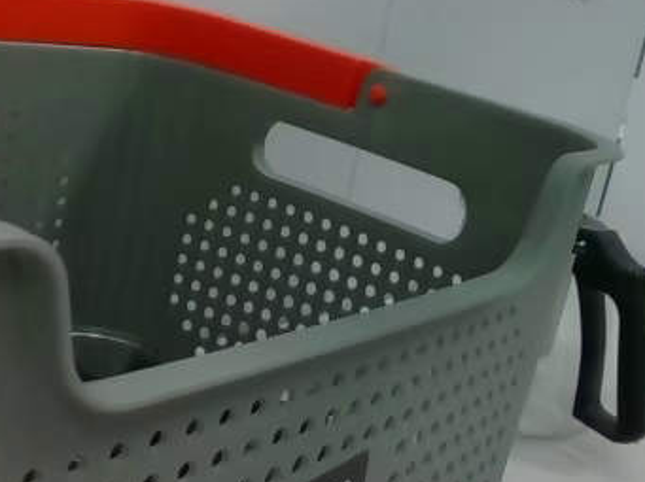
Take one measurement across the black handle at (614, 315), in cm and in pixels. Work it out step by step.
Real size ≈ 11.0 cm
Endpoints: (614, 231), (614, 441)
Size in pixels = 441 − 231 = 210 px
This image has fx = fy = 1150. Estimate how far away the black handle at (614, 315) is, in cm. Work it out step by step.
Depth = focal length × real size / size in pixels = 1150 × 11.0 / 210 = 60.2 cm
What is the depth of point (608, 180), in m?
1.05
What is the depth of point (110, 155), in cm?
53.3
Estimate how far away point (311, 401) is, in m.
0.28
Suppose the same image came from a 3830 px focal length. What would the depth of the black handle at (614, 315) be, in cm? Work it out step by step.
Depth = focal length × real size / size in pixels = 3830 × 11.0 / 210 = 200.6 cm
